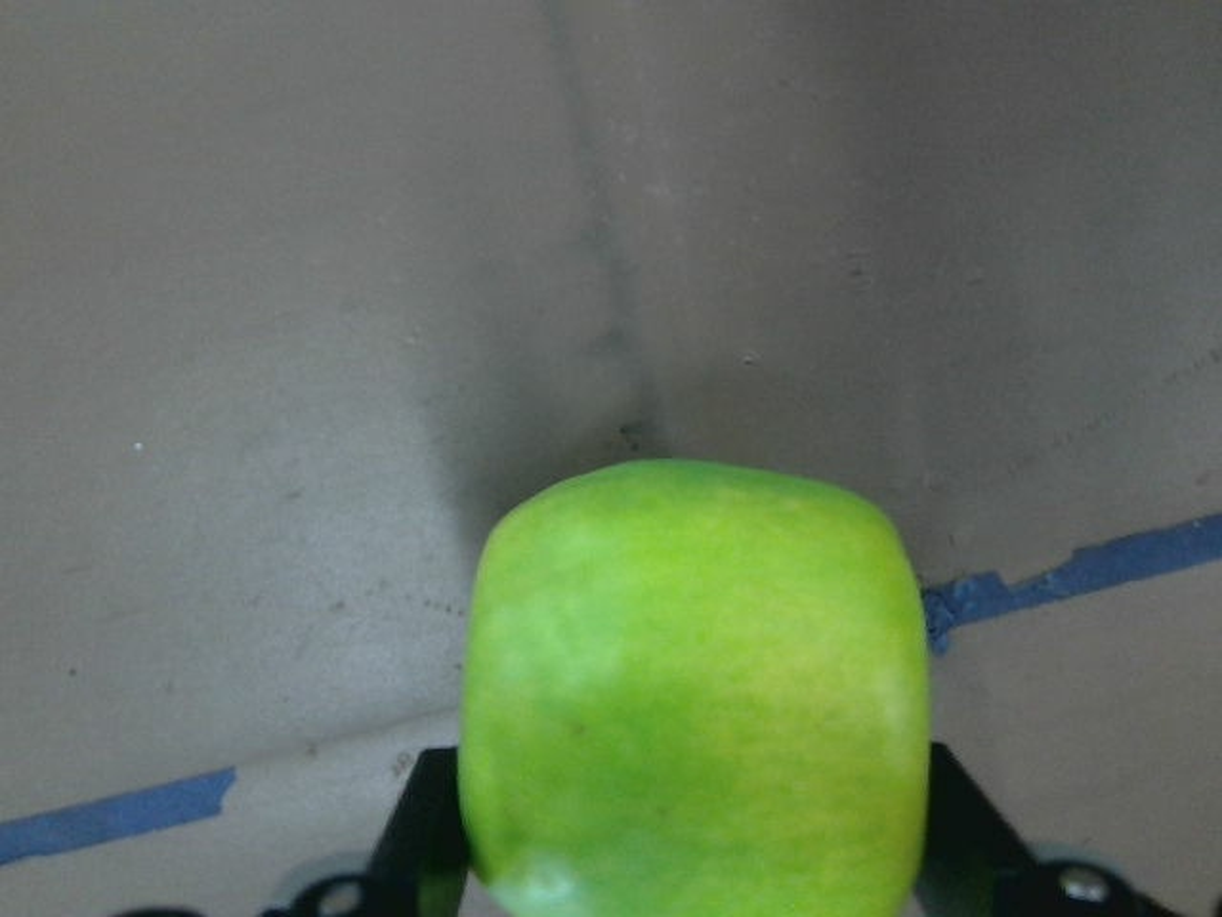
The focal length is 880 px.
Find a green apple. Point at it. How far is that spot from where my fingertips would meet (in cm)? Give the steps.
Where the fingertips would meet: at (682, 784), depth ≈ 16.0 cm
Green apple: at (697, 686), depth ≈ 11.4 cm
Ahead = object depth - fingertip depth = 11.4 - 16.0 = -4.6 cm
Right of the fingertips ≈ -0.1 cm
Down from the fingertips ≈ -3.0 cm
Distance = √(ahead² + right² + down²) = √((-4.6)² + (-0.1)² + (-3.0)²) = 5.5 cm
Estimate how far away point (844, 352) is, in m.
0.175
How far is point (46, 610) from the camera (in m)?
0.180
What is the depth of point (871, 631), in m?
0.120
